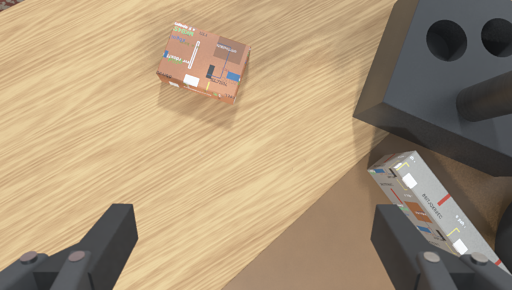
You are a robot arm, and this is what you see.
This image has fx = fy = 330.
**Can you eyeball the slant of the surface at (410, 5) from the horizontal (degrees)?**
90 deg

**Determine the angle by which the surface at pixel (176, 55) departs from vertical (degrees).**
90 deg

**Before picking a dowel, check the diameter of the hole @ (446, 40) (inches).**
1.2 inches

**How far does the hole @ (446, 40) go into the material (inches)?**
0.7 inches

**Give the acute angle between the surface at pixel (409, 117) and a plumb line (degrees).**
0 deg

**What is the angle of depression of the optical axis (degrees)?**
82 deg

